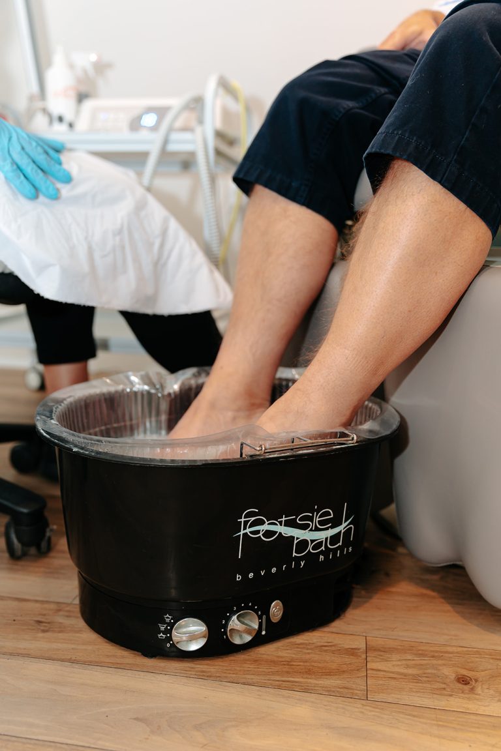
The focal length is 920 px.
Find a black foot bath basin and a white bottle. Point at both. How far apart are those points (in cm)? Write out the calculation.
Black foot bath basin: pixel (207, 515), depth ≈ 99.6 cm
White bottle: pixel (60, 92), depth ≈ 204.4 cm
Difference in the image plane ≈ 87.1 cm
Depth difference = 204.4 - 99.6 = 104.8 cm
Distance = sqrt(difference in the image plane^2 + depth difference^2) = sqrt(87.1^2 + 104.8^2) = 136.3 cm
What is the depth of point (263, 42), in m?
2.199
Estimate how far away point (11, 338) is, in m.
2.580
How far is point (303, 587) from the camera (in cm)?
108.2
